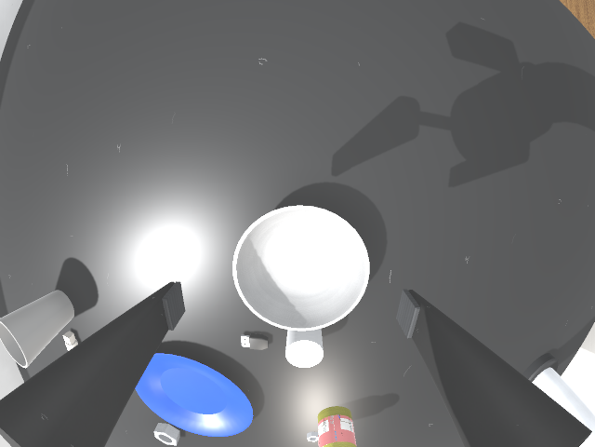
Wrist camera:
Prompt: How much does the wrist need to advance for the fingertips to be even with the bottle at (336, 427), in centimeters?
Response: Approx. 7.9 centimeters

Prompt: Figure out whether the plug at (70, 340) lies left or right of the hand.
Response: Left

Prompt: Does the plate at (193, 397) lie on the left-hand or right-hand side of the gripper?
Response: Left

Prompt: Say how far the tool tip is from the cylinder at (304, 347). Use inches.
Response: Approx. 5.0 inches

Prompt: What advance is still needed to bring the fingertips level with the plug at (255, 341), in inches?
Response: Approx. 4.4 inches

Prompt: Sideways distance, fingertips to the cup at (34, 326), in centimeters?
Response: Left by 30.2 centimeters

